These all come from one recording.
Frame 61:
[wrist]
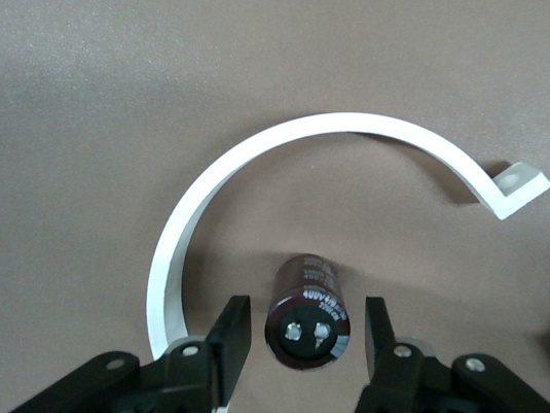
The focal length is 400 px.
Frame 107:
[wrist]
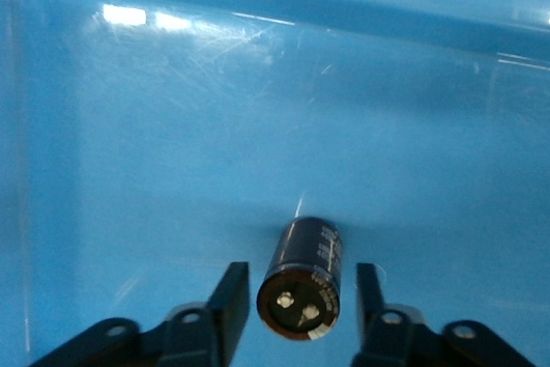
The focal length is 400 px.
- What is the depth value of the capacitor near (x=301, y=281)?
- 138 mm.
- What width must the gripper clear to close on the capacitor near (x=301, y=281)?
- 27 mm.
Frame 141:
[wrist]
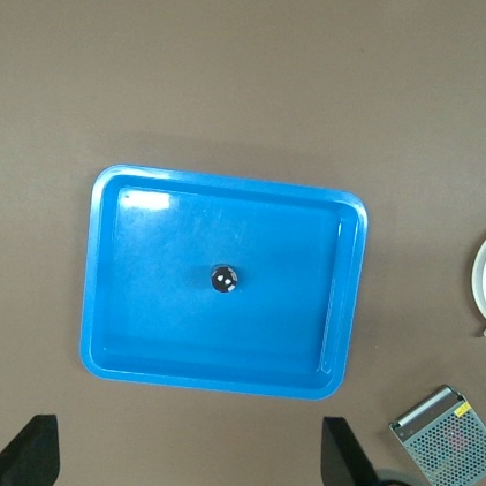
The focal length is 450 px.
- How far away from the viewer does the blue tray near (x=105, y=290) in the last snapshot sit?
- 563 mm.
